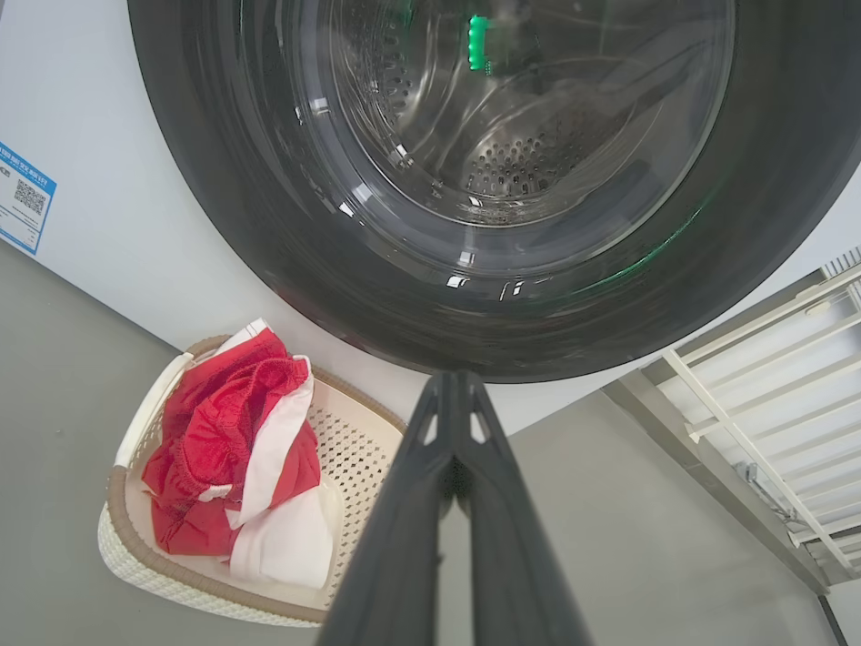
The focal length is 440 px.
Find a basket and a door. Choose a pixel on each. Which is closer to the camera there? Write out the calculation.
Basket: at (363, 431), depth: about 52.1 cm
Door: at (779, 224), depth: about 29.9 cm
Depths: 29.9 < 52.1
Answer: door
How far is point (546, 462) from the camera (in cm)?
96.4
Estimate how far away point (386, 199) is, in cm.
38.0
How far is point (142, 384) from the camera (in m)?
0.471
